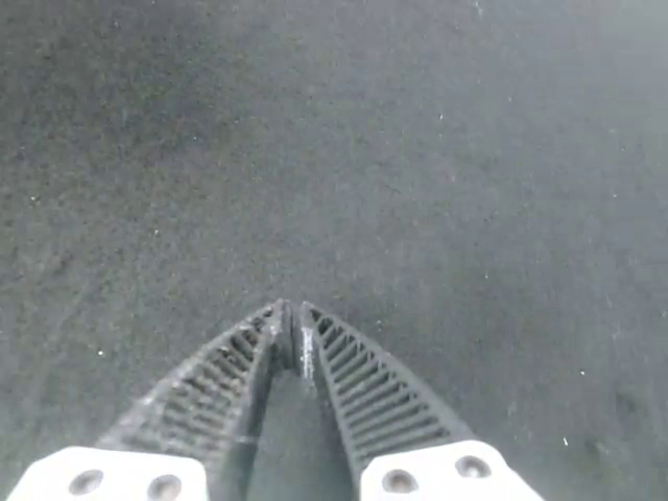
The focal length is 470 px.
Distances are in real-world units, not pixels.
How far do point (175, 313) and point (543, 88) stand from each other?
0.725 feet

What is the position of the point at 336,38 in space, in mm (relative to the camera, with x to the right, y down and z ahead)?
(4, -101, 232)

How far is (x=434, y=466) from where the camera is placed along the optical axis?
76 millimetres

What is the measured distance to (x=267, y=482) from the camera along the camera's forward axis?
0.151 meters

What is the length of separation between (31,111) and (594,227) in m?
0.247

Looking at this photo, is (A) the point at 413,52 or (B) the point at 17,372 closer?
(B) the point at 17,372

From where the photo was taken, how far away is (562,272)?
8.40 inches

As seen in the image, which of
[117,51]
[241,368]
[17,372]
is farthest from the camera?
[117,51]

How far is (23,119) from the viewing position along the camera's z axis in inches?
6.91

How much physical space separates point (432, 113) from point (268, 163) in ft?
0.288

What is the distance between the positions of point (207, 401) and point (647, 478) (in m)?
0.187

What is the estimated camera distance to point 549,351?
196 mm

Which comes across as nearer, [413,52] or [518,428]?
[518,428]

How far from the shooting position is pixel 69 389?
147mm

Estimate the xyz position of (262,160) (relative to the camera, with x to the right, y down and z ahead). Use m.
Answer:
(-0.027, -0.035, 0.196)

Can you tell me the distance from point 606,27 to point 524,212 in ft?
0.529

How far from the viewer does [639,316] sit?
0.215 metres

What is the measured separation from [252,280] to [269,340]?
0.197 feet

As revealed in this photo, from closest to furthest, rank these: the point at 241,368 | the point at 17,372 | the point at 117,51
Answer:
the point at 241,368, the point at 17,372, the point at 117,51

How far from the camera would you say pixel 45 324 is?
0.499ft

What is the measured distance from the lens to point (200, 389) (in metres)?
0.096

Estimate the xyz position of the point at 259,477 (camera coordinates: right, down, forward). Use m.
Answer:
(-0.022, 0.074, 0.151)

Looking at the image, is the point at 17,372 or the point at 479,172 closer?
the point at 17,372
